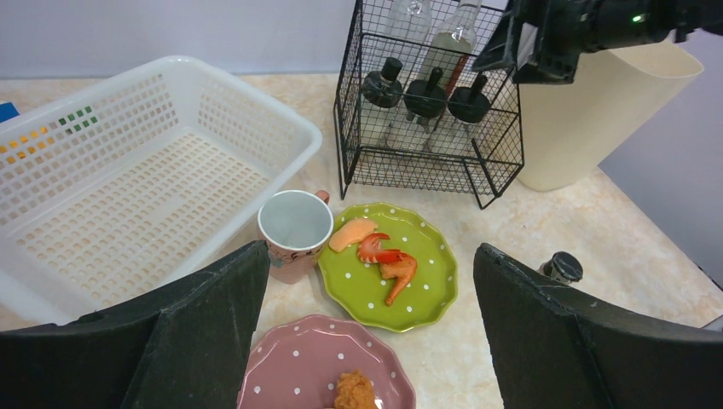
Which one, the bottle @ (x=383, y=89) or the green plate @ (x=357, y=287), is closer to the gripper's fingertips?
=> green plate
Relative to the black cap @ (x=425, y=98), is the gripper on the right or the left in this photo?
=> left
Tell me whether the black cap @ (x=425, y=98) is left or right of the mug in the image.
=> right
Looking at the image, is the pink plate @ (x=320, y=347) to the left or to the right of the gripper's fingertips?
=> left
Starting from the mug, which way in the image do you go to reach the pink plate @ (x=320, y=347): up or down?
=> down
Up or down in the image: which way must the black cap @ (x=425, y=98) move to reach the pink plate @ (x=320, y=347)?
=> down
